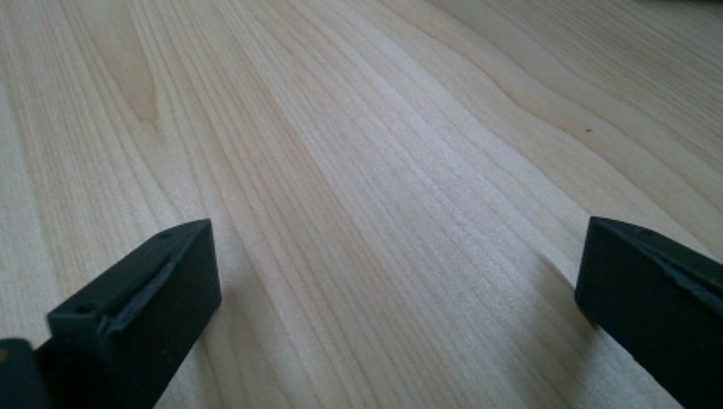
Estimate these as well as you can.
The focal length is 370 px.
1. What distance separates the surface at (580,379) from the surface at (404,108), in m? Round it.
0.12 metres
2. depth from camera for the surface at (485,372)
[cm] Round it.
11 centimetres
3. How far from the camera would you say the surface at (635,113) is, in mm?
158 millimetres
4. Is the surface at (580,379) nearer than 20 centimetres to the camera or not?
yes
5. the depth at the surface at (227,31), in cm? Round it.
18 centimetres
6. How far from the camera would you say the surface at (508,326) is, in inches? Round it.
5 inches
